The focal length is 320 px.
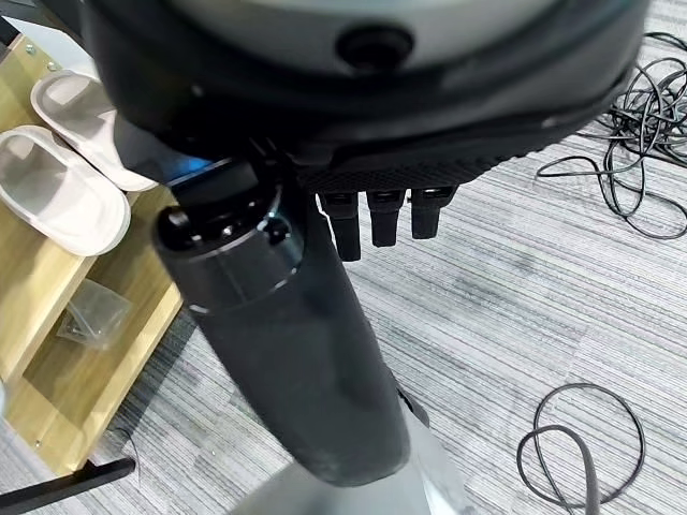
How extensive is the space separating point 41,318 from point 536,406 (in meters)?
0.672

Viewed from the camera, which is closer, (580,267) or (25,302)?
(25,302)

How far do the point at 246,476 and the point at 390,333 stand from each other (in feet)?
1.169

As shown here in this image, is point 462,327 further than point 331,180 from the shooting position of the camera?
Yes

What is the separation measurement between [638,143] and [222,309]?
73.0 cm

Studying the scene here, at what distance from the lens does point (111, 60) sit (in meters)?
0.044

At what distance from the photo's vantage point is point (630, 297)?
0.490 m

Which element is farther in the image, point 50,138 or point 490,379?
point 490,379

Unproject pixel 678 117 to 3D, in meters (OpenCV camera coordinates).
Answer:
(0.550, -0.244, 0.519)

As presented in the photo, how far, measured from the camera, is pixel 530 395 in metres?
0.498

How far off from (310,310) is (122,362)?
634mm

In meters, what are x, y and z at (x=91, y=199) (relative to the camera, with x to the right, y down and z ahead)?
(-0.283, -0.076, 0.362)

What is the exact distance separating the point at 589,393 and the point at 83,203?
71.6 centimetres

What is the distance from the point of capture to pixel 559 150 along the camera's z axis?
57.5 centimetres

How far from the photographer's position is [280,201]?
5.9 cm

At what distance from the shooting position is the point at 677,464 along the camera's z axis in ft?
1.399

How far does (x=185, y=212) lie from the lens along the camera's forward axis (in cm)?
6.3

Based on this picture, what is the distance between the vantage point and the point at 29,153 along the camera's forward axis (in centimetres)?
37.5

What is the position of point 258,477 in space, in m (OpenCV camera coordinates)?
(-0.149, 0.368, 0.559)

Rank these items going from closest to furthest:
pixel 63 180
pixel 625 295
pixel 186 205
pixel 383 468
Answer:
pixel 186 205 → pixel 383 468 → pixel 63 180 → pixel 625 295

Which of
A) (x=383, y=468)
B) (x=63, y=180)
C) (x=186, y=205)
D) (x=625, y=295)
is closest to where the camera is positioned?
(x=186, y=205)

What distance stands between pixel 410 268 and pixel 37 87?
57.9 cm

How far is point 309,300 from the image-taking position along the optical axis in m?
0.067
